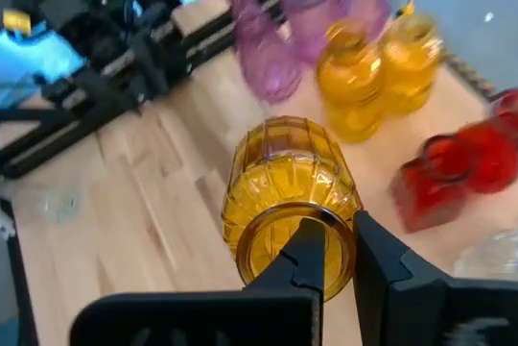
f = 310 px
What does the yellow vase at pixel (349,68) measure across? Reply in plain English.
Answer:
Measured across, the yellow vase at pixel (349,68) comes to 58 millimeters.
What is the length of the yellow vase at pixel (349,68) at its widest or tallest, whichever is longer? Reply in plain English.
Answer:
The span of the yellow vase at pixel (349,68) along its longest direction is 119 millimeters.
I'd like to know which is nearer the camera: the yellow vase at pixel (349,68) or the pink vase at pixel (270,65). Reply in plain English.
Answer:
Out of the yellow vase at pixel (349,68) and the pink vase at pixel (270,65), closest to the camera is the yellow vase.
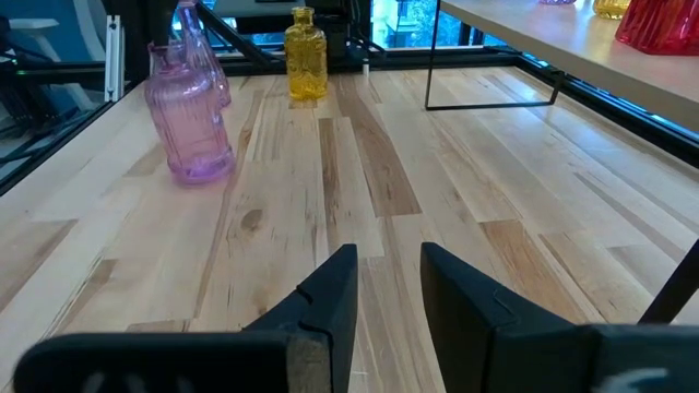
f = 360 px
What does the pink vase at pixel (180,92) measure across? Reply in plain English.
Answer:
Measured across, the pink vase at pixel (180,92) comes to 59 millimeters.
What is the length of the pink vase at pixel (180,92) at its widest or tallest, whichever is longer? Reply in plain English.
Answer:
The span of the pink vase at pixel (180,92) along its longest direction is 127 millimeters.
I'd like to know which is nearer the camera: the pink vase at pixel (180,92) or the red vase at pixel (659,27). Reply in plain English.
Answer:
Out of the pink vase at pixel (180,92) and the red vase at pixel (659,27), closest to the camera is the red vase.
